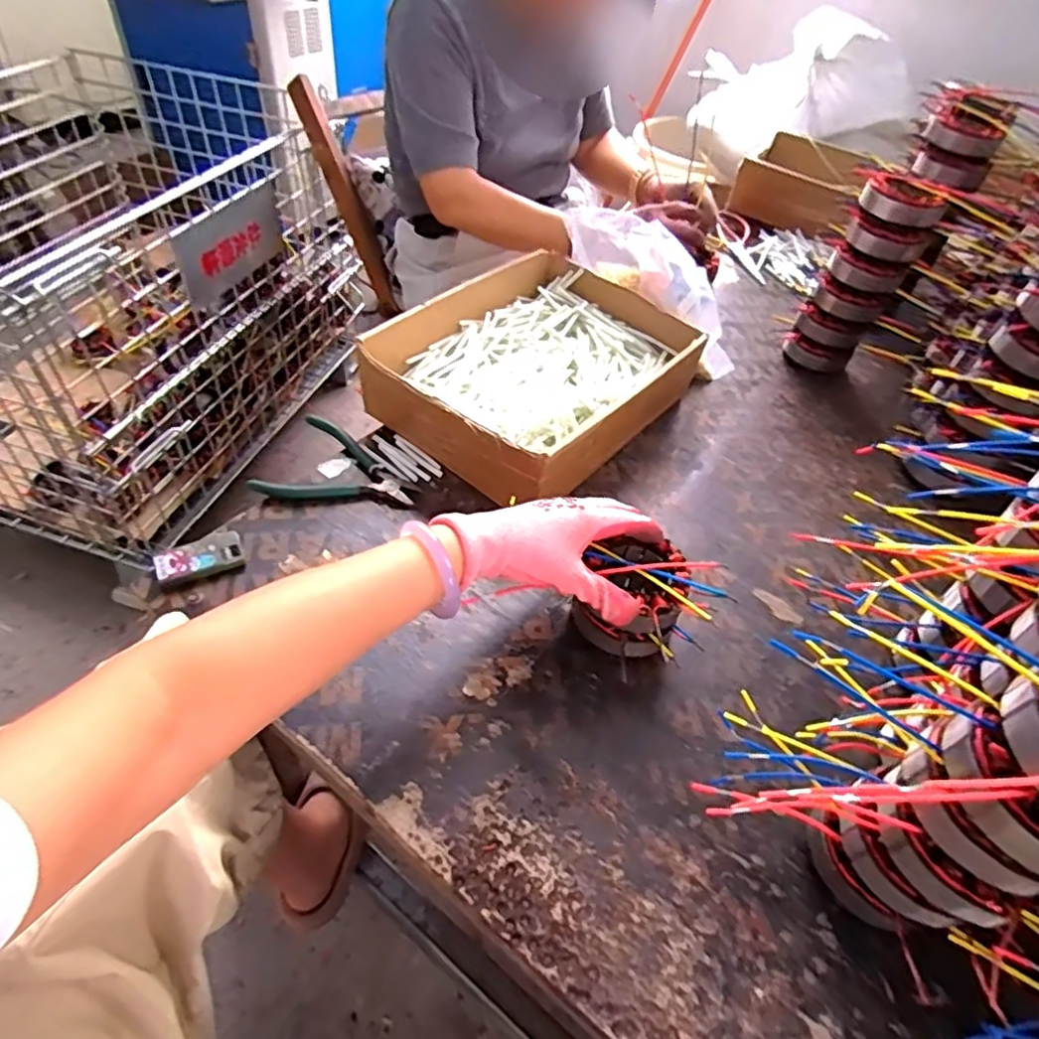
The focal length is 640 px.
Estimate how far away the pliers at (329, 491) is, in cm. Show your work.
Edge pixels: (246, 483), (405, 487)
Physical size across the line of sight ≈ 15.7 cm
Apparent size = √((405 - 246)² + (487 - 483)²) = 159 px
Depth = focal length · physical size / apparent size = 640 · 15.7 / 159 = 63.2 cm
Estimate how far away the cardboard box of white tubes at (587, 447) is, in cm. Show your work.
Edge pixels: (357, 354), (704, 335)
Physical size across the line of sight ≈ 38.5 cm
Apparent size = √((704 - 357)² + (354 - 335)²) = 348 px
Depth = focal length · physical size / apparent size = 640 · 38.5 / 348 = 70.8 cm
